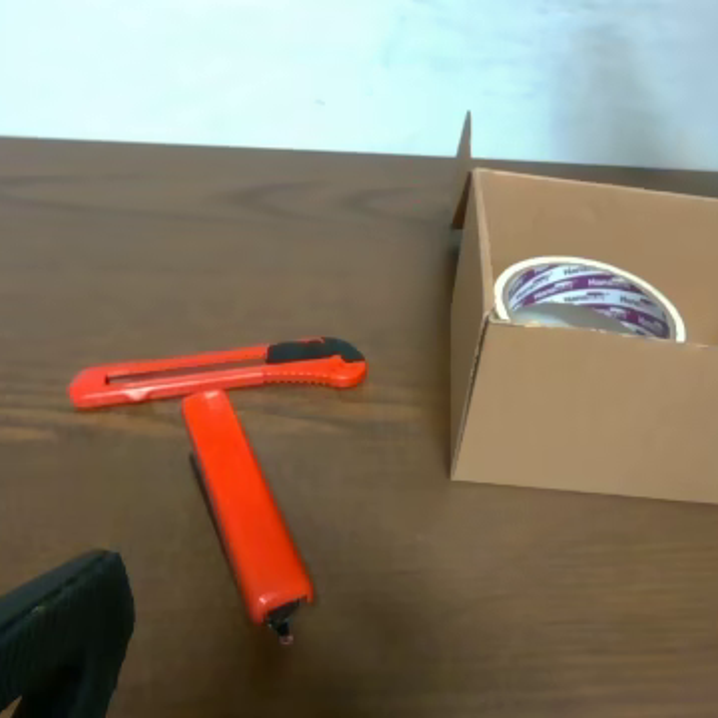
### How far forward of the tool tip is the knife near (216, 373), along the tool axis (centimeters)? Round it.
It's 23cm.

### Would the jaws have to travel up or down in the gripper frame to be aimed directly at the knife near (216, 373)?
Shift down.

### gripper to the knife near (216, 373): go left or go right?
My answer: left.

